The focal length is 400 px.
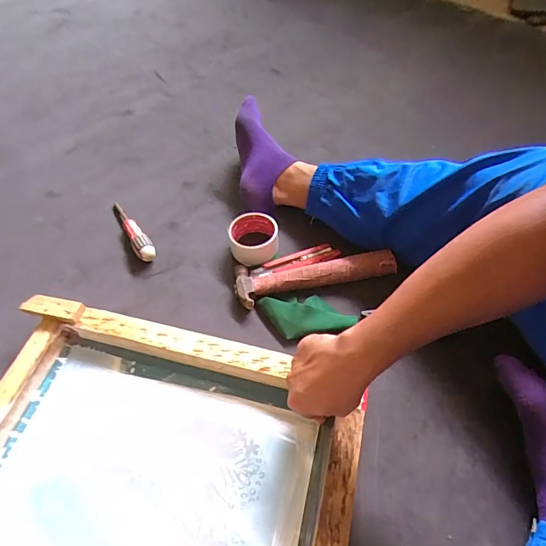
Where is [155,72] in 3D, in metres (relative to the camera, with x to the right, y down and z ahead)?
(-0.294, -0.501, 1.007)

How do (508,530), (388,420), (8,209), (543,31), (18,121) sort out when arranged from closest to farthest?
1. (508,530)
2. (388,420)
3. (8,209)
4. (18,121)
5. (543,31)

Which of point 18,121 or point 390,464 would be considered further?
point 18,121

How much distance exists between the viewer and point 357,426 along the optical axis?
496mm

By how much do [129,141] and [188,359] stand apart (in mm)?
536

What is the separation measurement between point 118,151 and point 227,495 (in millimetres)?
691

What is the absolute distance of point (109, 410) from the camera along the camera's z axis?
1.812 ft

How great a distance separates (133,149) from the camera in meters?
0.844

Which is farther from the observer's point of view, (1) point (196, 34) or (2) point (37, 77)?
(1) point (196, 34)

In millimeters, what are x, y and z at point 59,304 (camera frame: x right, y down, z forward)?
(-307, 45, 580)

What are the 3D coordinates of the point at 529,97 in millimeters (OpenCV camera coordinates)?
(698, -476, 1098)

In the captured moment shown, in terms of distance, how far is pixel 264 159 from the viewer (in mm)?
722

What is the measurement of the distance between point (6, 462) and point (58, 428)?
6.6cm

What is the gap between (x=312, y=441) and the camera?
0.519 meters

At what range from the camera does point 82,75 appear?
3.418 feet

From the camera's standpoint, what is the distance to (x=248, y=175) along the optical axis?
72.0 cm

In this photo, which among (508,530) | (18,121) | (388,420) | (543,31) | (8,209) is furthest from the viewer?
(543,31)

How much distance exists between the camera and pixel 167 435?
531 millimetres

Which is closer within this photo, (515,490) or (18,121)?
(515,490)

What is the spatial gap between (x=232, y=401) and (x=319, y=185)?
0.372m

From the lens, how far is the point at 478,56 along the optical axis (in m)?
1.039

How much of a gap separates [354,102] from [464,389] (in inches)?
29.59

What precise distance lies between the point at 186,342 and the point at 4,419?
0.792 ft
